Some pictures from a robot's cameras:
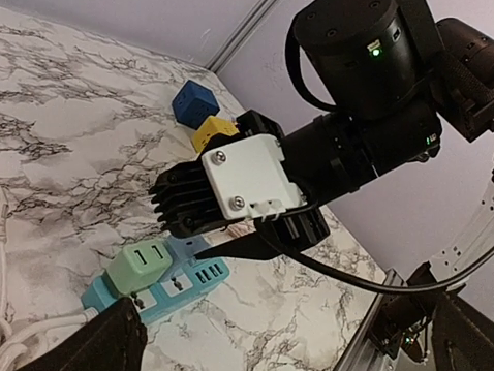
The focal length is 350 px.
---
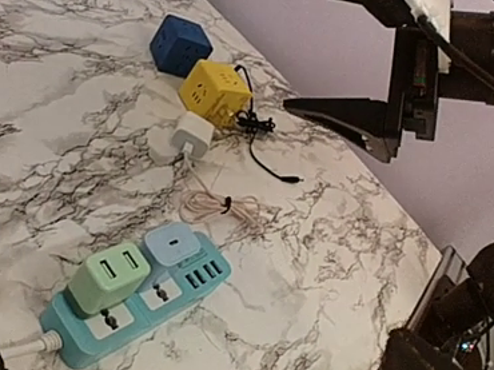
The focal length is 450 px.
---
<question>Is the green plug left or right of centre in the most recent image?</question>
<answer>left</answer>
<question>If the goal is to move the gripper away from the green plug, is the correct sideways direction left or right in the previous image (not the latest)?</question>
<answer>right</answer>
